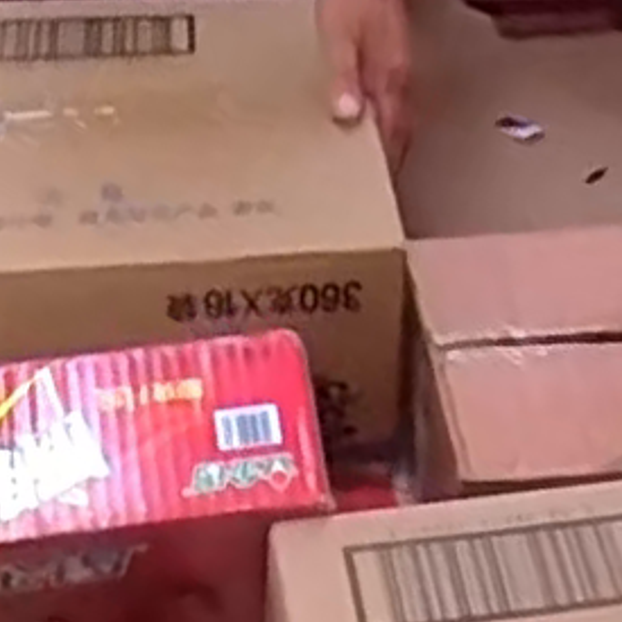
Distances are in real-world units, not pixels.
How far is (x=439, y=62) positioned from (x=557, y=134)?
0.142m

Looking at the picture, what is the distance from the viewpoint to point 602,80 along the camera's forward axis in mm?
1356

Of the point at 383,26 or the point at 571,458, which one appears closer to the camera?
the point at 571,458

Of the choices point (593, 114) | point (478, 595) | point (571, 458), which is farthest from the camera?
point (593, 114)

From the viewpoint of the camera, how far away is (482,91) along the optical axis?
1.324 meters

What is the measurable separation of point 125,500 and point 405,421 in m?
0.252

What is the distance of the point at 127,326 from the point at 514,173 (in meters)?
0.446

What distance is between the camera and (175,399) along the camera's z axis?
749 millimetres

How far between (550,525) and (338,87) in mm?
319

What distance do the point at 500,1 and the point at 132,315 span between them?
63.1 cm

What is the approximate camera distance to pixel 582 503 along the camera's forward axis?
0.733 m

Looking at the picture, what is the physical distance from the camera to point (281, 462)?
734 millimetres

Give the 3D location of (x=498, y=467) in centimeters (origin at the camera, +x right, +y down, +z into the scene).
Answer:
(10.4, 8.6, 79.3)

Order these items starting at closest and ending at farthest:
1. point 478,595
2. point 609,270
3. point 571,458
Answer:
point 478,595, point 571,458, point 609,270

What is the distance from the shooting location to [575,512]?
730 mm

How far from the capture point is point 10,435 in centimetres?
74.0

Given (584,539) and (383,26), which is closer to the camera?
(584,539)

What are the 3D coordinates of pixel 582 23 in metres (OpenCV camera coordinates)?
(0.249, -0.263, 1.361)

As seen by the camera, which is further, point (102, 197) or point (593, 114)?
point (593, 114)

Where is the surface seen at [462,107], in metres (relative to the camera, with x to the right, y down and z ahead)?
(0.134, -0.179, 1.302)

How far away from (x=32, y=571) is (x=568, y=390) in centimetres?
32.4

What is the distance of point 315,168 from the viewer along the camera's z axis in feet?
2.919

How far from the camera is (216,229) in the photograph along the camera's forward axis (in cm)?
84.1
